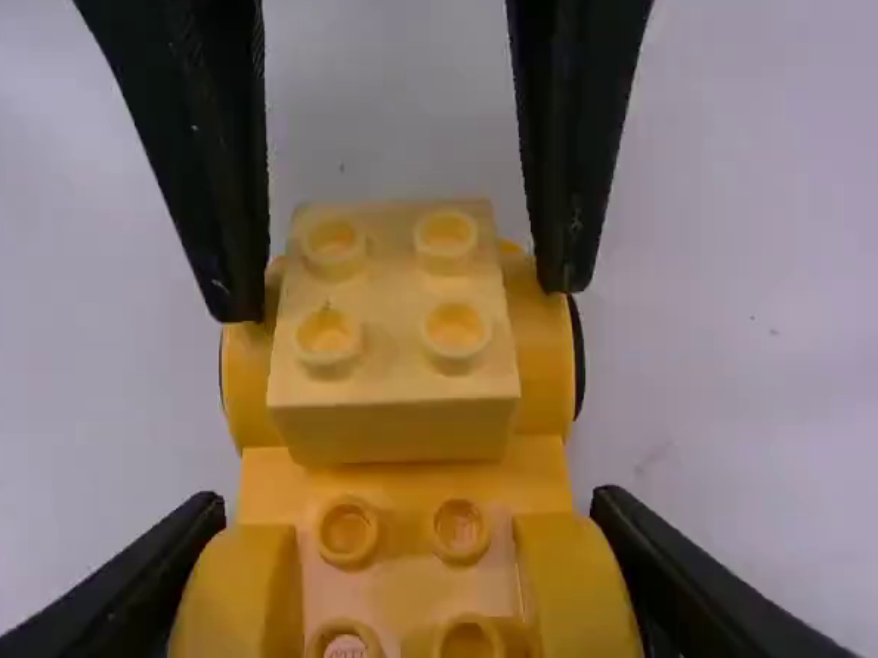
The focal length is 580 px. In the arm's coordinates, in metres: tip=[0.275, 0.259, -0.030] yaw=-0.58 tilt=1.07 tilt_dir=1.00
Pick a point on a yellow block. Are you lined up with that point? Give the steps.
Yellow block: pixel (240, 605)
Where the gripper would land if lowered straight down: (412, 522)
Gap right in the image ~ -0.021 m
Gap up in the image ~ -0.016 m
Image right, in the arm's axes = (cos(yaw), sin(yaw)) = (cos(-0.58), sin(-0.58)) = (0.836, -0.548)
Image up, in the arm's axes = (-sin(yaw), cos(yaw)) = (0.548, 0.836)
Move = gap right * image right + gap up * image up = -0.021 * (0.836, -0.548) + (-0.016) * (0.548, 0.836) = (-0.026, -0.002) m
Goal = tip + move = (0.275, 0.259) + (-0.026, -0.002) = (0.249, 0.257) m
Length of the move = sqrt((-0.026)**2 + (-0.002)**2) = 0.026 m
Lined up (within 0.02 m)? 0.026 >= 0.02, so no
